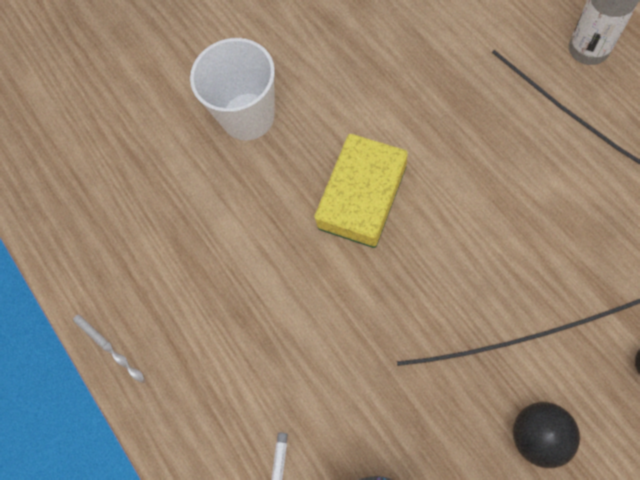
distance camera the sponge at (361, 190)
1: 37.0 cm 2: 66.4 cm
2
What distance is there between the ball at (546, 435) and the sponge at (361, 190)?
1: 47.6 cm 2: 17.0 cm 3: 10.1 cm 4: 28.4 cm
4
The ball at (546, 435) and the spot at (28, 302): which of them is farther from the lens?
1: the ball at (546, 435) 2: the spot at (28, 302)
2
Could you check if the spot at (352, 170) is closer to the camera than 110 cm?
1: No 2: Yes
2
Of the two, the spot at (339, 457) and the spot at (241, 132), which is closest to the camera?
1: the spot at (241, 132) 2: the spot at (339, 457)
2
Does the spot at (630, 157) or the spot at (316, 5) sit farther from the camera?
1: the spot at (316, 5) 2: the spot at (630, 157)
1
Give me the range from the camera to the cup at (236, 86).
1: 43.0 cm 2: 25.1 cm 3: 73.7 cm
3
